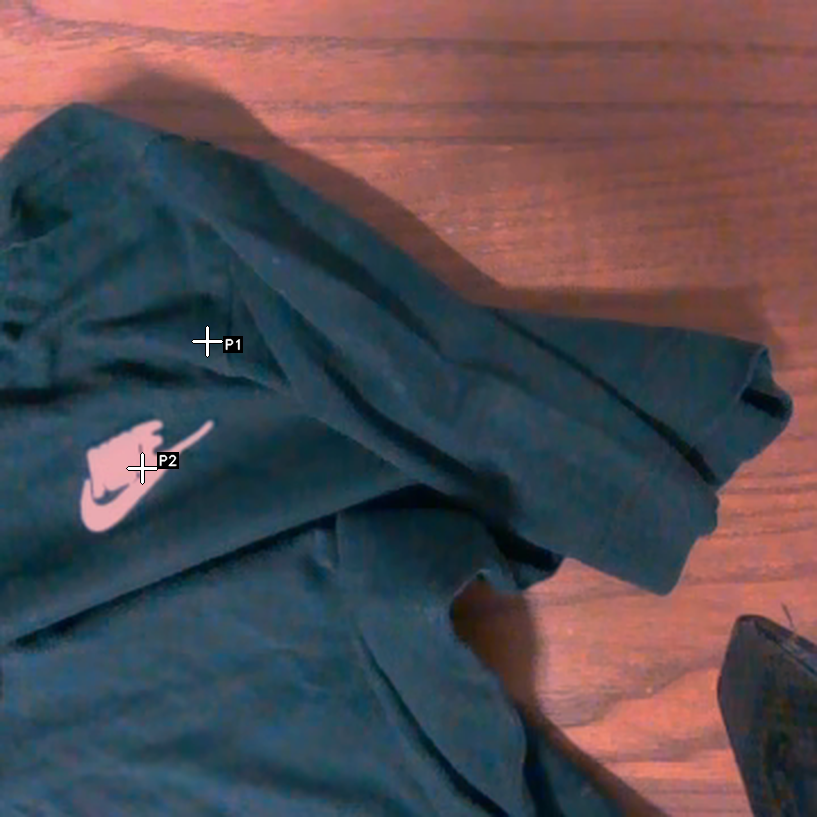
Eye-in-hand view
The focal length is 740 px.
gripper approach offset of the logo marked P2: 13.3 cm
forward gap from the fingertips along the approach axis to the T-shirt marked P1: 14.4 cm
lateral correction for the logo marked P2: Left: 6.9 cm
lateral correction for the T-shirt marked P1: Left: 4.7 cm
